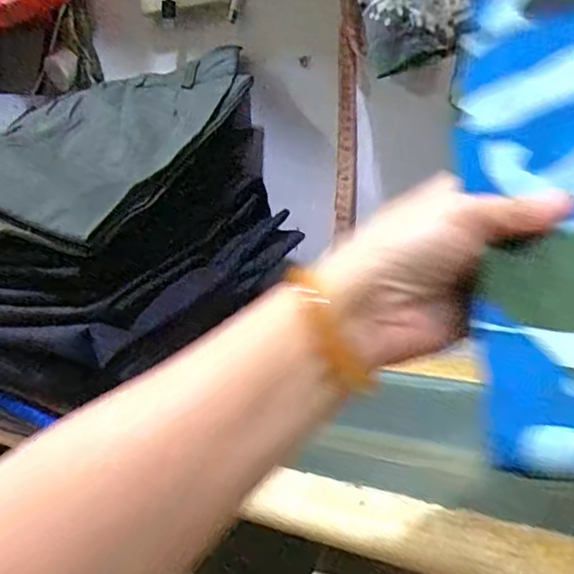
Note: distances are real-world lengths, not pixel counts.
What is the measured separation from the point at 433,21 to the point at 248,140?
253mm

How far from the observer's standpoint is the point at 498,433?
0.218 meters

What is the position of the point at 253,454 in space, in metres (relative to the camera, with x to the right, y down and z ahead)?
(-0.014, 0.067, 0.244)

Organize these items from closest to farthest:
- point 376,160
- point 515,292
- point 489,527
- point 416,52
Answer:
point 515,292, point 489,527, point 416,52, point 376,160

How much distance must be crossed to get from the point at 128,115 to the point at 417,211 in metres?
0.387

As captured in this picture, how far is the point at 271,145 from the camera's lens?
2.093 feet

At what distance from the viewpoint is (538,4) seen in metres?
0.308

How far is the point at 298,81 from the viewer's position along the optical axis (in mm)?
606

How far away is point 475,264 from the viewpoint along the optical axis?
24.9 cm

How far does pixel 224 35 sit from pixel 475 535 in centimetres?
52.4

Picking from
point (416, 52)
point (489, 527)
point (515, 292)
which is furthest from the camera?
point (416, 52)

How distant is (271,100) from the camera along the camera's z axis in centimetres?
62.3

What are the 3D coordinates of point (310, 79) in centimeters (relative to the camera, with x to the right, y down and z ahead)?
(2.5, -21.7, 60.1)

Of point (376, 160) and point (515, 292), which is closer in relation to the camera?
point (515, 292)

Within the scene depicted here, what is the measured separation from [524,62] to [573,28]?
0.090 ft

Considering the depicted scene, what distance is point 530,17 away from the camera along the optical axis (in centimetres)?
30.9

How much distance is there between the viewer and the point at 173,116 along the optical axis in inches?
21.91

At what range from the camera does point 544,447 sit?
20.9 cm

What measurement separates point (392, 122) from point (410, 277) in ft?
1.161

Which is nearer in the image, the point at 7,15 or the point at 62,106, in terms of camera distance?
the point at 62,106

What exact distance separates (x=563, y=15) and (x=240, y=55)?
38.7cm

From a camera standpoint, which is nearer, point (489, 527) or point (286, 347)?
point (286, 347)

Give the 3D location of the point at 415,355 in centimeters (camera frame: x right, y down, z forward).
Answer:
(5.4, 2.8, 25.5)
